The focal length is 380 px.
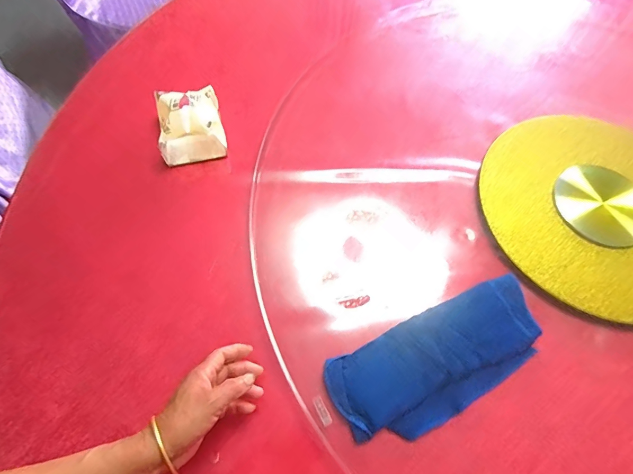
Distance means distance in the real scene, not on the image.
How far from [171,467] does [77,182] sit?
0.444m

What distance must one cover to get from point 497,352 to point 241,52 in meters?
0.683

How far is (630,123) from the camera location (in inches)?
29.82

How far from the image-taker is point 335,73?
0.729 metres

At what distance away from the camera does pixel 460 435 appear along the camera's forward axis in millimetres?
461

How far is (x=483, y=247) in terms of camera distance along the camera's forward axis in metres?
0.583

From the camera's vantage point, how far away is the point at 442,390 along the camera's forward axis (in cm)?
47.1

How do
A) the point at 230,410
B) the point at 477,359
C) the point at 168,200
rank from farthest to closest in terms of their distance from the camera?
the point at 168,200
the point at 477,359
the point at 230,410

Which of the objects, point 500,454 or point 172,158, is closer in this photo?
point 500,454

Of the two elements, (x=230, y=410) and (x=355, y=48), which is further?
(x=355, y=48)

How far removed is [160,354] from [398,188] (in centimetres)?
42.6

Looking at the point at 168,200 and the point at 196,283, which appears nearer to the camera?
the point at 196,283

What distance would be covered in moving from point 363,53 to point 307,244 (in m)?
0.428

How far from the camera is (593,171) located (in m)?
0.616

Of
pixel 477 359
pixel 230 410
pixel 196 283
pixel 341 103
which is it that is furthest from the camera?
pixel 341 103

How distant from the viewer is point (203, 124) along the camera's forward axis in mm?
599

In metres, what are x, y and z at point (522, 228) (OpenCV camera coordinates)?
(0.314, -0.012, 0.585)

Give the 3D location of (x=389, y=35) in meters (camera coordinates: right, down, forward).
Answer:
(0.149, -0.414, 0.785)

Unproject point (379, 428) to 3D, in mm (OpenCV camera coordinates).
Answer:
(74, 226, 451)

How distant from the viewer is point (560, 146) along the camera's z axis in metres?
0.649

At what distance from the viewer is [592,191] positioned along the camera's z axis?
24.03 inches

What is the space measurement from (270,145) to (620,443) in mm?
627

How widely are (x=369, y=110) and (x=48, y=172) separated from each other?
53.5 cm
